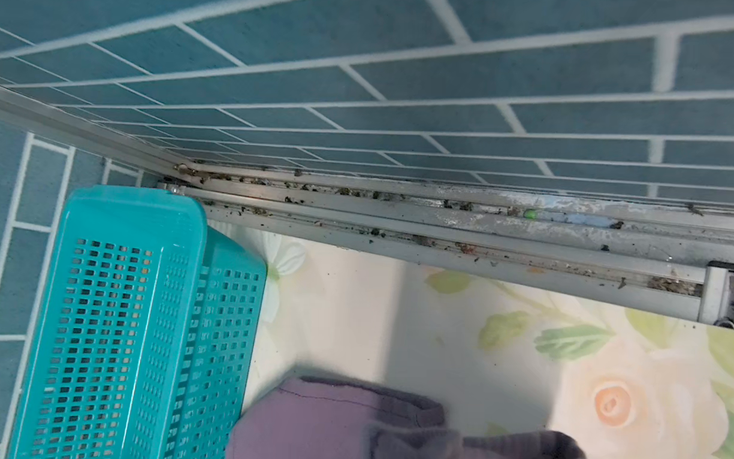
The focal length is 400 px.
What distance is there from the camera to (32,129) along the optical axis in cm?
49.6

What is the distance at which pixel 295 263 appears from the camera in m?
0.418

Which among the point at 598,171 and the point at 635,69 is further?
the point at 598,171

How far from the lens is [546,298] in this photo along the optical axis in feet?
0.898

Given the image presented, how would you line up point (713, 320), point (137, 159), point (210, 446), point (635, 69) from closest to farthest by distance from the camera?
point (635, 69) → point (713, 320) → point (210, 446) → point (137, 159)

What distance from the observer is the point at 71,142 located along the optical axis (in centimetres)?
52.7

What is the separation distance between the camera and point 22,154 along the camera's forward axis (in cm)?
50.6

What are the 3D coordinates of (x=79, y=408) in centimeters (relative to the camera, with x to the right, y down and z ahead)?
(-33.7, 20.0, 49.0)

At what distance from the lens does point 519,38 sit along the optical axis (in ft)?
0.454

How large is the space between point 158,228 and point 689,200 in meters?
0.509

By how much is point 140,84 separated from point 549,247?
1.057ft

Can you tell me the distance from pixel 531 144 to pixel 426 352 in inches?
6.76

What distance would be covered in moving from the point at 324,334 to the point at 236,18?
0.268 m

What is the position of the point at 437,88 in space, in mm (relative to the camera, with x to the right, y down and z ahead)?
(34, -61, 191)

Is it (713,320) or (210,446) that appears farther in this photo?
(210,446)

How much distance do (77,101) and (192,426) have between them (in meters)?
0.318

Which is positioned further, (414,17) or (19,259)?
(19,259)

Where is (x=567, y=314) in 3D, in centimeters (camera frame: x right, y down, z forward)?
(13.9, 5.5, 26.5)

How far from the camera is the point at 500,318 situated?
29.0 centimetres

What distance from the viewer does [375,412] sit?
328 millimetres

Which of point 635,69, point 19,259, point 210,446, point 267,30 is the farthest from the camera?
point 19,259

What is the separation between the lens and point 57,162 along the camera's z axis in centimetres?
53.2

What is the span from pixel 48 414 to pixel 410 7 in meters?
0.564
